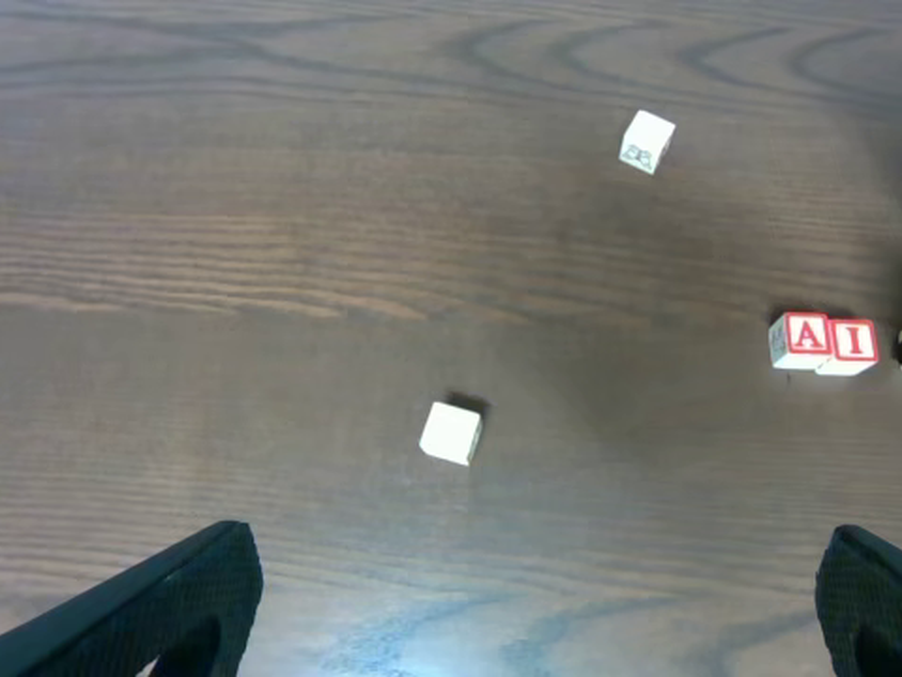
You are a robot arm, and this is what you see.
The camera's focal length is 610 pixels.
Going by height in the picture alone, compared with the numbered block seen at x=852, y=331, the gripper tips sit lower.
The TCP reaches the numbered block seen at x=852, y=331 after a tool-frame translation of 21.3 cm to the right, 10.2 cm down and 29.7 cm forward.
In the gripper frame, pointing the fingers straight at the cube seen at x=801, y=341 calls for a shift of 17.8 cm to the right and 10.7 cm down.
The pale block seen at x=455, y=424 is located 29.4 cm from the end effector's fingertips.
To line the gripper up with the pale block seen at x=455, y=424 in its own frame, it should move 4.9 cm to the left and 14.5 cm down.
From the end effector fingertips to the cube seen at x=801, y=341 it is 35.8 cm.
